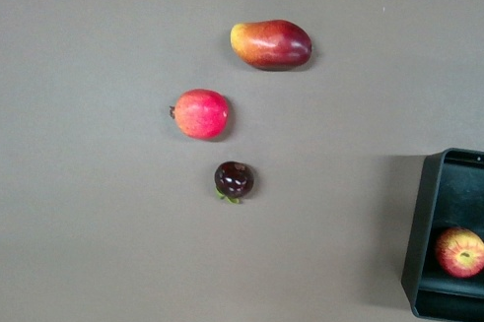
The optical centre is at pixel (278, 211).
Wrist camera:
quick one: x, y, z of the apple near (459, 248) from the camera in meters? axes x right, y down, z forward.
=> (0.267, 0.055, 0.559)
